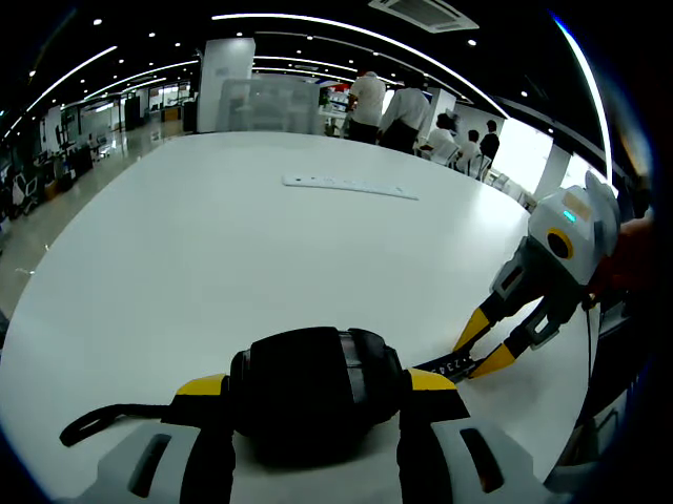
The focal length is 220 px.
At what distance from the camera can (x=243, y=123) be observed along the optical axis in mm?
815

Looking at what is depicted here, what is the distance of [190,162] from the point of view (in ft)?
1.351

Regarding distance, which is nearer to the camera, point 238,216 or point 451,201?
point 238,216

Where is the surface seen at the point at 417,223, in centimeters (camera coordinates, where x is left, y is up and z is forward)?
(-16.1, 7.3, 35.8)

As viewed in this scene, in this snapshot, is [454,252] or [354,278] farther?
[454,252]

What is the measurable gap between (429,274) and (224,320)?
23.5cm

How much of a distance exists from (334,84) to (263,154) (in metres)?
6.076

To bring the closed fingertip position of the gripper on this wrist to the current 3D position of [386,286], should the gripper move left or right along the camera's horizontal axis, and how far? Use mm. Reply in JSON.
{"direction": "right", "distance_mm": 62}

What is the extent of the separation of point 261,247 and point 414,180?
0.515 metres

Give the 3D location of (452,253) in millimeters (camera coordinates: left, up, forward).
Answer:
(-201, 18, 310)

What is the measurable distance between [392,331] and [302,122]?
101.0 cm

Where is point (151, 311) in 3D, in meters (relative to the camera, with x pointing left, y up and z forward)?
(0.152, -0.041, 0.152)

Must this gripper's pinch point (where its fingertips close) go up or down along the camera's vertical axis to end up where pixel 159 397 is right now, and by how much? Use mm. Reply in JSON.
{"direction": "down", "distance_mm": 35}

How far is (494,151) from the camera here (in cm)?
257.7

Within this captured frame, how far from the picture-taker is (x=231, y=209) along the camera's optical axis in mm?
286

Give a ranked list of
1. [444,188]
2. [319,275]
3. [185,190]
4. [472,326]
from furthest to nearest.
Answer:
[444,188]
[185,190]
[319,275]
[472,326]

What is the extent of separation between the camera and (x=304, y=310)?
190 mm

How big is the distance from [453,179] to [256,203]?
82.4 cm

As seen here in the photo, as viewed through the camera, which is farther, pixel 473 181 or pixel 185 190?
pixel 473 181

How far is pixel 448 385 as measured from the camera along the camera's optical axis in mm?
81

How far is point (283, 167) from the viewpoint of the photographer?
1.434 ft

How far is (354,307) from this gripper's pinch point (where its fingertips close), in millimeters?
92

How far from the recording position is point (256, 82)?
72.3cm

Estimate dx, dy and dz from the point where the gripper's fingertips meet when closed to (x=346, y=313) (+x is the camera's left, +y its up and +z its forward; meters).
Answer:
(-0.016, 0.016, 0.080)

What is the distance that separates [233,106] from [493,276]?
1.114 m

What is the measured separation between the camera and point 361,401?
7.2cm

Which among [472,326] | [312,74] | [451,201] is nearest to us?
[472,326]
